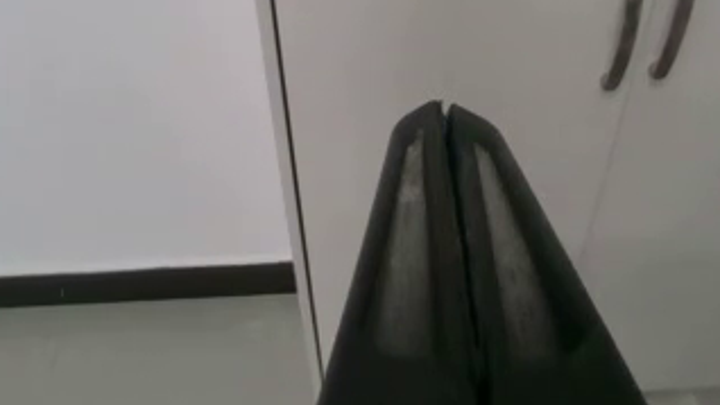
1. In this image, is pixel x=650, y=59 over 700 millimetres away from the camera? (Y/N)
N
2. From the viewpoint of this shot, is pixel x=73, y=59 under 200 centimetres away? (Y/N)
Y
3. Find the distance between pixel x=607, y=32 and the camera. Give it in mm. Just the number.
443
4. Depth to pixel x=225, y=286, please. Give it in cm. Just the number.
102.6
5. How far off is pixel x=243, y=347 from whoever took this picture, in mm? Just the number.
996
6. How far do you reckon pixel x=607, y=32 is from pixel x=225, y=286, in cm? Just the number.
70.5
